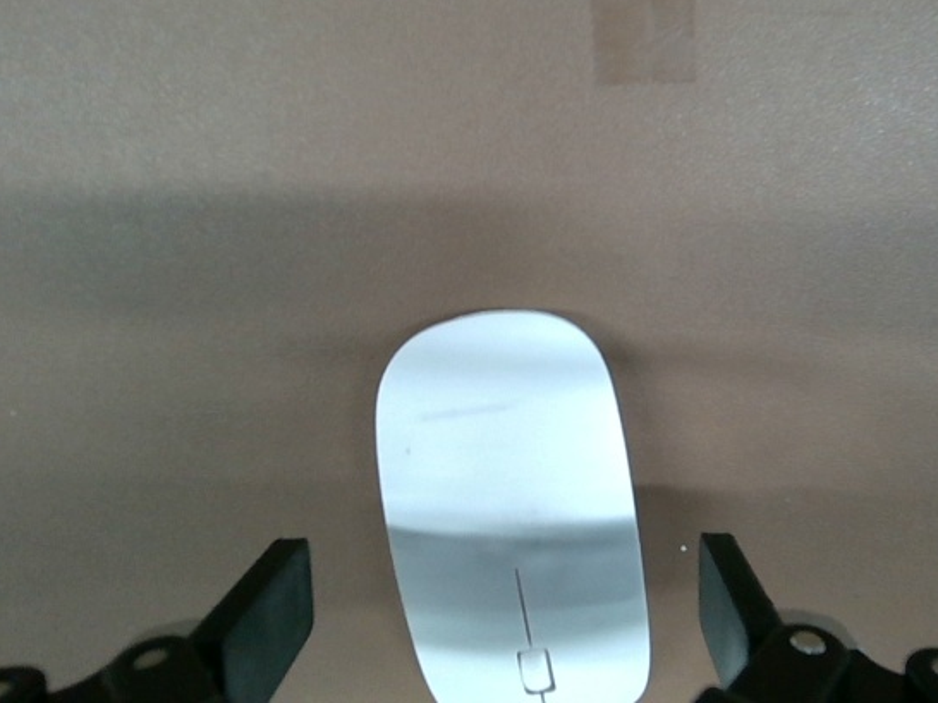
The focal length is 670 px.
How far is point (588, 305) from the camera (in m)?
0.16
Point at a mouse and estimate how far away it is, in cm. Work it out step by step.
Position in the image: (504, 475)
Endpoints: (386, 528), (633, 497)
Size in pixels = sqrt((633 - 386)**2 + (528 - 497)**2) = 249 px
True size ~ 6.2 cm
Distance from the camera = focal length * true size / size in pixels = 670 * 6.2 / 249 = 16.7 cm
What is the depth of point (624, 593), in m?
0.17
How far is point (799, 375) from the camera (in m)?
0.16
